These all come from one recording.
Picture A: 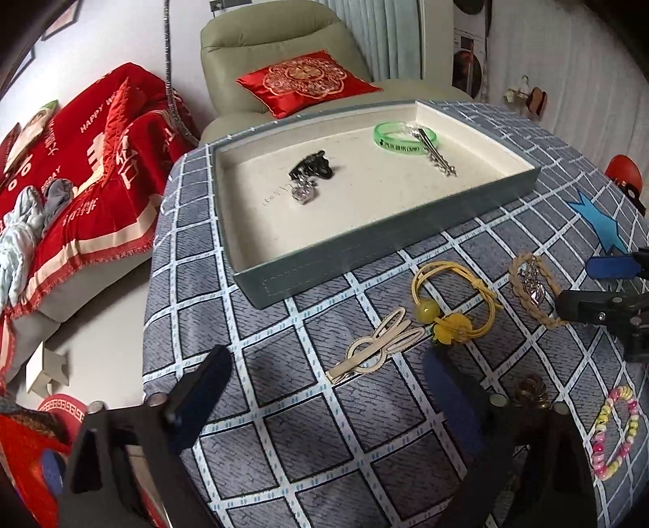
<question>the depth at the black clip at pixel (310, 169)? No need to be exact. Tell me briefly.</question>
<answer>Close to 21 cm.</answer>
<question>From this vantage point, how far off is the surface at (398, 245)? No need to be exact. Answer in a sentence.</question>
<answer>It's roughly 15 cm from the lens.</answer>
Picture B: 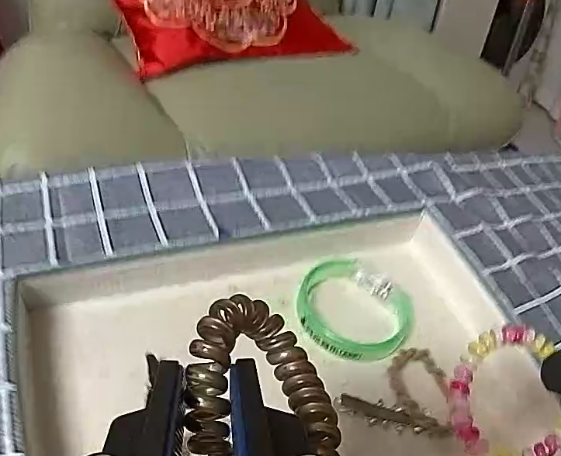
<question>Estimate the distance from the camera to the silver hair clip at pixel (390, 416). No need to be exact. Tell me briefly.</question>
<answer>Around 25 cm.</answer>
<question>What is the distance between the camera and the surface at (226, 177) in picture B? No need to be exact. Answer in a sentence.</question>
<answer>The depth is 39 cm.</answer>
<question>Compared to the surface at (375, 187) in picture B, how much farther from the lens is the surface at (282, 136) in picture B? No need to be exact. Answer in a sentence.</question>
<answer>The surface at (282, 136) in picture B is farther by 22 cm.</answer>
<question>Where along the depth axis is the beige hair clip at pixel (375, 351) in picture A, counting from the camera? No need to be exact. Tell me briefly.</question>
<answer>Close to 12 cm.</answer>
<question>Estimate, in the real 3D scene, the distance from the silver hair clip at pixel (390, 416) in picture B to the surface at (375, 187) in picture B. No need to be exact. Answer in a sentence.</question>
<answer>I'd say 23 cm.</answer>
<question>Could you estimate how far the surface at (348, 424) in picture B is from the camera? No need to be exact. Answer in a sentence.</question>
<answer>The camera is 24 cm from the surface at (348, 424) in picture B.</answer>
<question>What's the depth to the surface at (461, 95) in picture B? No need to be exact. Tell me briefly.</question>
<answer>83 cm, roughly.</answer>
